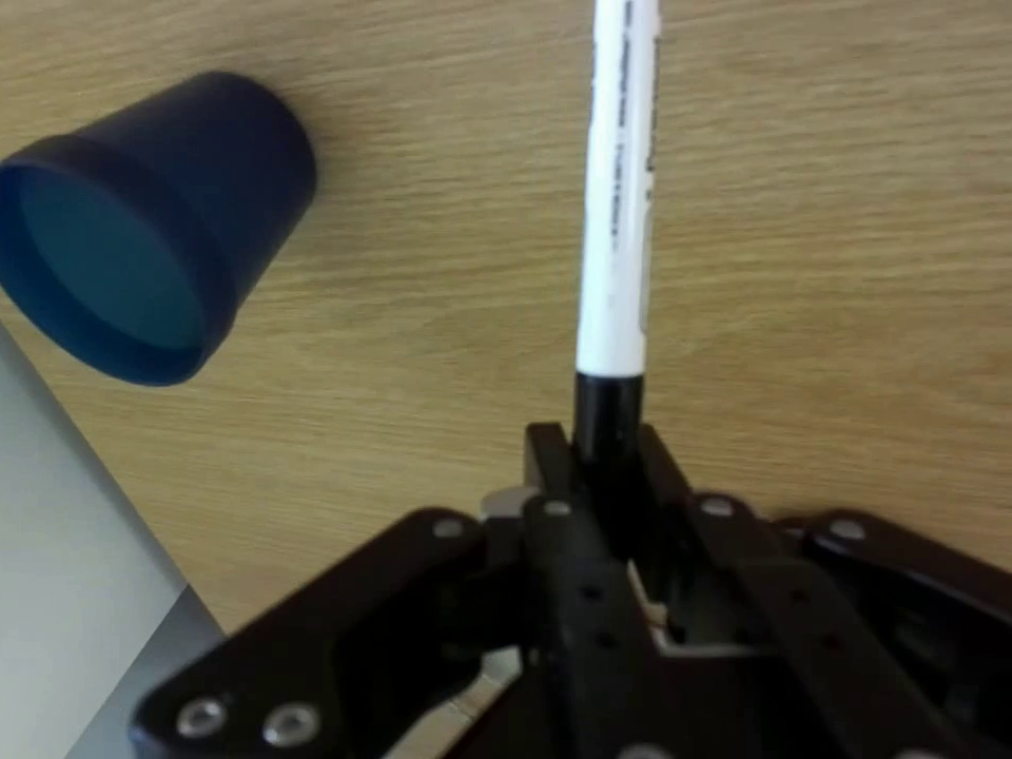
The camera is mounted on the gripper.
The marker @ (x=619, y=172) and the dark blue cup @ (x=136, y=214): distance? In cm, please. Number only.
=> 12.2
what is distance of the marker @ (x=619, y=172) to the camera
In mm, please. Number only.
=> 133
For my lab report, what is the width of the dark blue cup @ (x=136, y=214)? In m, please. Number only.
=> 0.071
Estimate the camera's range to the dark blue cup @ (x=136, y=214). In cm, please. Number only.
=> 19.1
